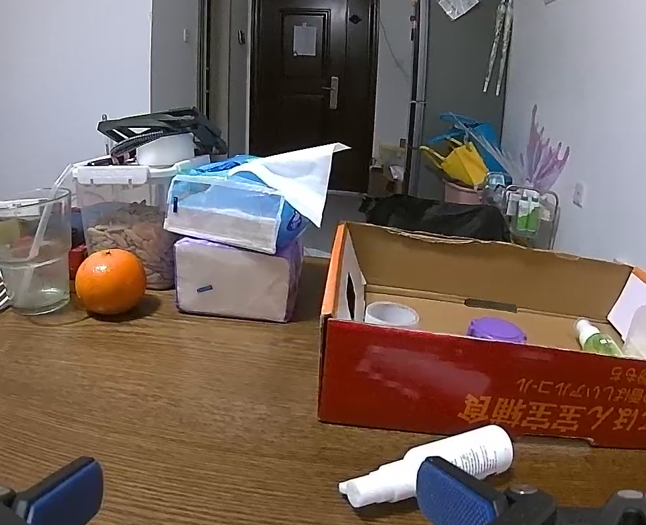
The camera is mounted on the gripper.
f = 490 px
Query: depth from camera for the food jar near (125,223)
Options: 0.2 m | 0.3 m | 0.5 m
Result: 0.5 m
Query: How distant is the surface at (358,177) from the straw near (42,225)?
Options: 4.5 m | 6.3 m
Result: 4.5 m
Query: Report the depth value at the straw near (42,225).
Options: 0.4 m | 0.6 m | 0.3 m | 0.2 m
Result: 0.4 m
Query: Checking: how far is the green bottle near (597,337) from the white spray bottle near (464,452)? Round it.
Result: 0.2 m.
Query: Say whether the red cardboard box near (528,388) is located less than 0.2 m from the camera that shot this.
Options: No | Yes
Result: No
